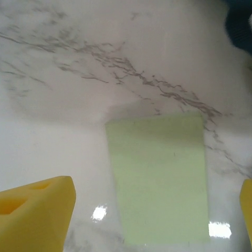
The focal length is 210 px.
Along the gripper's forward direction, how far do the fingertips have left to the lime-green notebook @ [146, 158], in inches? 1.1
